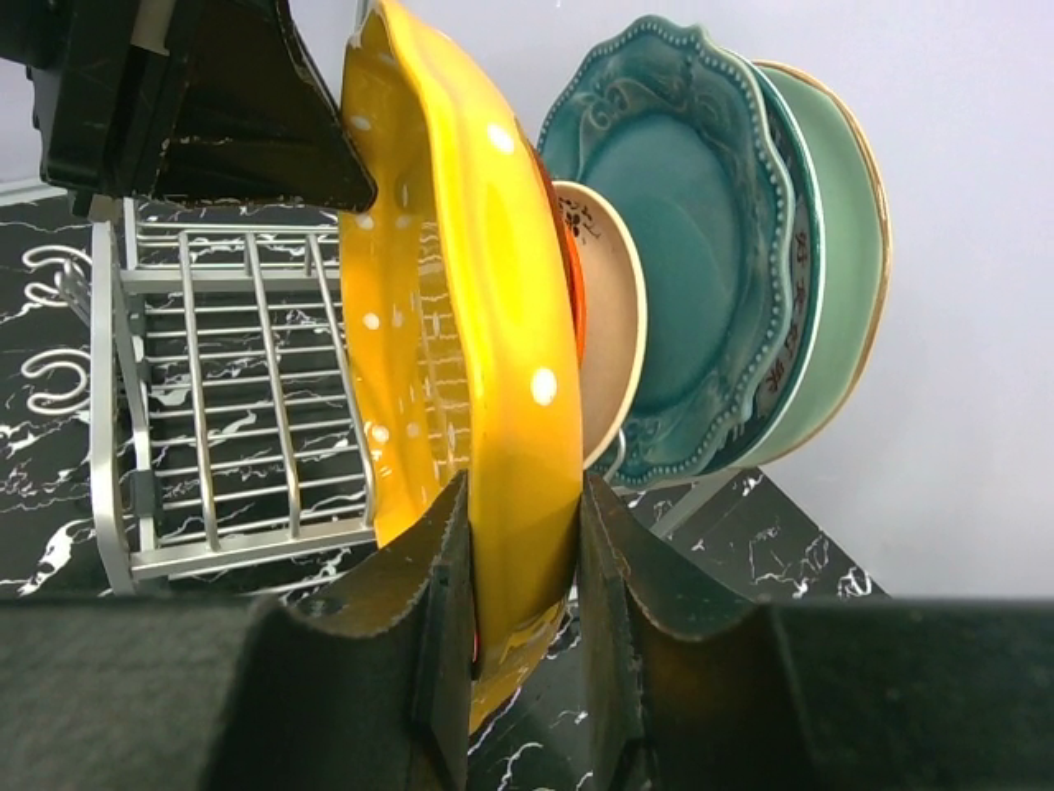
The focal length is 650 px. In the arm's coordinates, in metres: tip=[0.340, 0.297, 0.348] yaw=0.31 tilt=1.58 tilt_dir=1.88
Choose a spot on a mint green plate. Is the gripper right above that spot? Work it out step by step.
Mint green plate: pixel (844, 160)
Where the gripper would land: (525, 486)
Gap right in the image ≈ 0.111 m
Gap up in the image ≈ 0.140 m
Image right, in the arm's axes = (cos(yaw), sin(yaw)) = (cos(0.31), sin(0.31)) = (0.952, 0.305)
Image up, in the arm's axes = (-sin(yaw), cos(yaw)) = (-0.305, 0.952)
Move = gap right × image right + gap up × image up = 0.111 × (0.952, 0.305) + 0.140 × (-0.305, 0.952) = (0.063, 0.167) m
New position = tip + move = (0.340, 0.297) + (0.063, 0.167) = (0.403, 0.464) m
Distance to move = √(0.063² + 0.167²) = 0.178 m
Lined up (within 0.02 m)? 0.178 ≥ 0.02, so no
